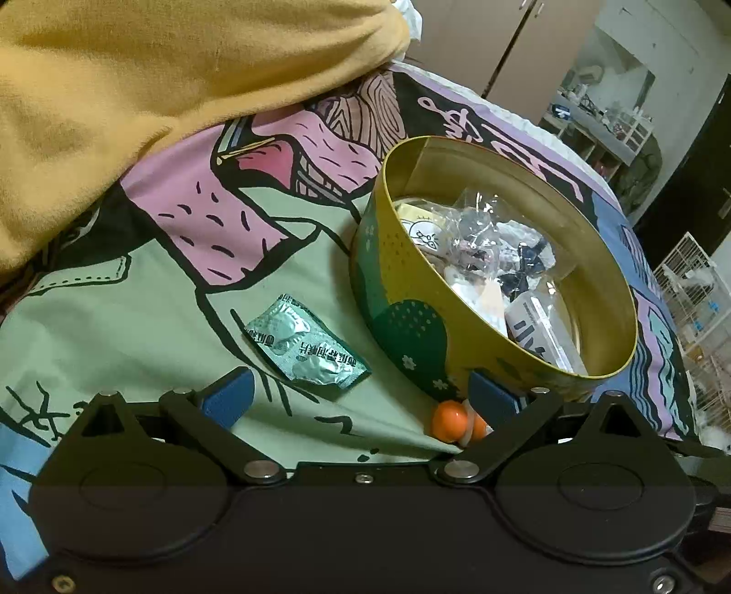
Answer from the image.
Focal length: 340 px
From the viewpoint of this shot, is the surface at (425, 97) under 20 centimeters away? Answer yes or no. No.
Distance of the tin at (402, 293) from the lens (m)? 0.209 meters.
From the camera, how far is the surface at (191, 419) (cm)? 7.6 centimeters.
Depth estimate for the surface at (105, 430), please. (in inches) 2.7 inches.
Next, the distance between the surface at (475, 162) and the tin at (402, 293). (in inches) 8.9 inches.
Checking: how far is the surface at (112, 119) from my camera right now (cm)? 19.5 centimeters.
